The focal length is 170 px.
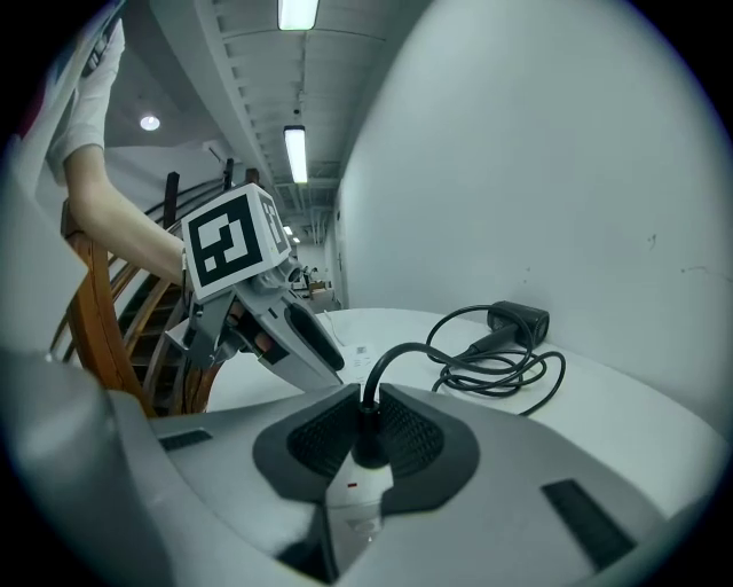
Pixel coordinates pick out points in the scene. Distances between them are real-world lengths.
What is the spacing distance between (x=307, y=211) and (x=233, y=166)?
239.0 cm

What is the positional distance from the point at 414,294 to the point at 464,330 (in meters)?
0.42

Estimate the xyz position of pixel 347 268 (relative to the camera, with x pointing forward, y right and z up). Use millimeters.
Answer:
(2482, -294, 366)

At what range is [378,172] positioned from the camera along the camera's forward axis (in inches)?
40.39

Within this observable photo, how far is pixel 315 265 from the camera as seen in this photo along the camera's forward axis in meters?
5.09

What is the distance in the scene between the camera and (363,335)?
0.40 meters

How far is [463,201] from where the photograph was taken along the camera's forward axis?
434 millimetres

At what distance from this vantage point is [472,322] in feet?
1.31

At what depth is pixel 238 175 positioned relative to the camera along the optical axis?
322.2 cm

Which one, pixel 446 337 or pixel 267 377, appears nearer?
pixel 267 377

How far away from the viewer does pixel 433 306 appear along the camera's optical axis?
63.8 cm

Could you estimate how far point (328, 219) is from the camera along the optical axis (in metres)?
4.11

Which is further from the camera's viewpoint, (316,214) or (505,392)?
(316,214)

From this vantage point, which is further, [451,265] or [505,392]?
[451,265]

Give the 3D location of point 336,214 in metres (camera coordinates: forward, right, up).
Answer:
(3.180, -0.620, 1.548)

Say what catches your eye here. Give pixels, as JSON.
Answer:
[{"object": "bare white wall", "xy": [550, 148]}]

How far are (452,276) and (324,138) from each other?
8.219 feet

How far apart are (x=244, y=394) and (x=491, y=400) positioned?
1.065 feet
